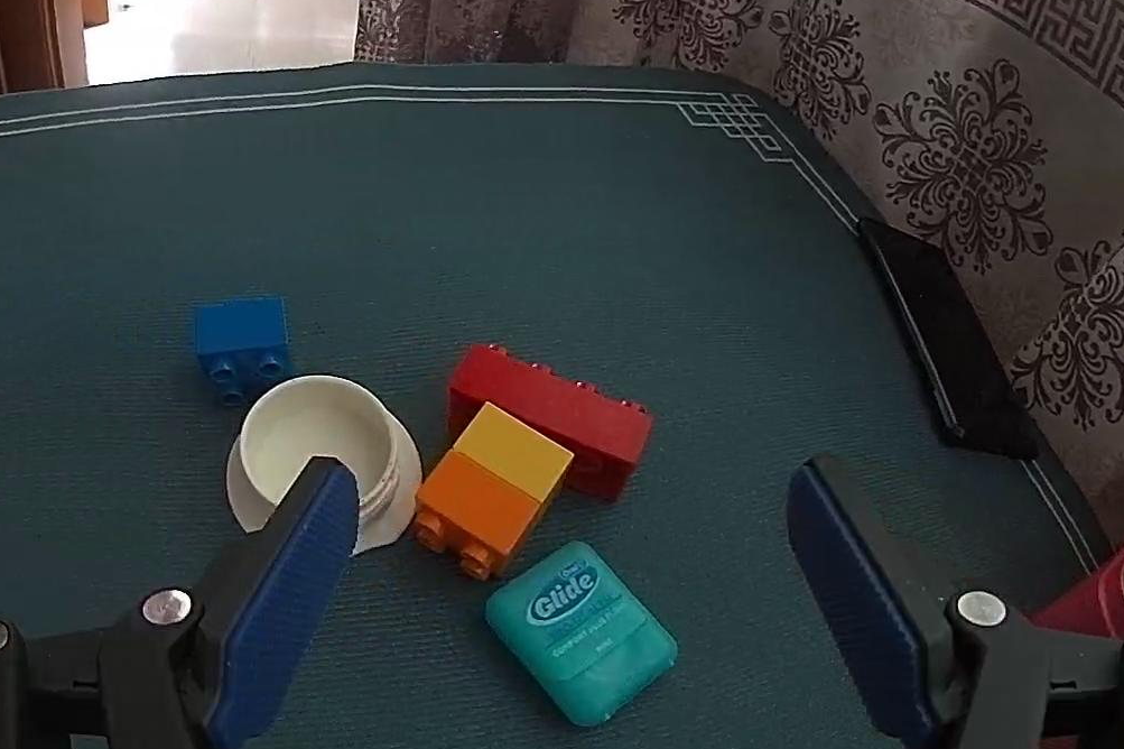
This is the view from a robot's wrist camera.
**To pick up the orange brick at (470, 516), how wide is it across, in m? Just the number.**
0.032

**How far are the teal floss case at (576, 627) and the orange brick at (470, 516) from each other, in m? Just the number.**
0.045

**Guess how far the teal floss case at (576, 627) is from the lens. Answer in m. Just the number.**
0.180

